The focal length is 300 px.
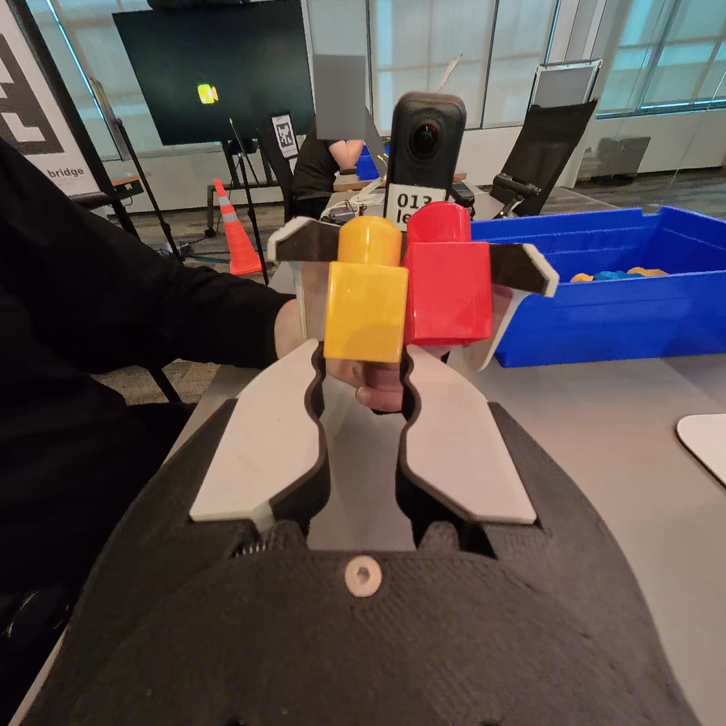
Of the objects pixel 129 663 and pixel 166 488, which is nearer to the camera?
pixel 129 663

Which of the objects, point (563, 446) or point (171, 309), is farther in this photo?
point (171, 309)

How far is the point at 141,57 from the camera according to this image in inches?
110.62

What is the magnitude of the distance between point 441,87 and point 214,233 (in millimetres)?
2813

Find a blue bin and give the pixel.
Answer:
(628, 314)

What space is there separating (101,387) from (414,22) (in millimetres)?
5370

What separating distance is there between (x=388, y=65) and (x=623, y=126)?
312.3 cm

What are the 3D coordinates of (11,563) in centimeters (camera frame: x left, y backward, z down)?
(20.3, -17.6, 11.5)

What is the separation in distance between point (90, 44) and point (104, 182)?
5081 millimetres

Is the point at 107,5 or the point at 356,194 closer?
the point at 356,194

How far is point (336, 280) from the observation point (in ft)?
0.38

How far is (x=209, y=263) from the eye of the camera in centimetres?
294.8

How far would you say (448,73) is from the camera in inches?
74.29

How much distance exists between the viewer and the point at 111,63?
358.9cm

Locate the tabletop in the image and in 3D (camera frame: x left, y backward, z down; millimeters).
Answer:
(589, 412), at (-205, -276, 45)

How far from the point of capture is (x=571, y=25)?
362.8cm

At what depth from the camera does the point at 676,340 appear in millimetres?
309

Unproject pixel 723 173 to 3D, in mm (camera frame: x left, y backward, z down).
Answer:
(-4912, -4154, -2581)

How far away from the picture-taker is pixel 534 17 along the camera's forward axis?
11.939 feet
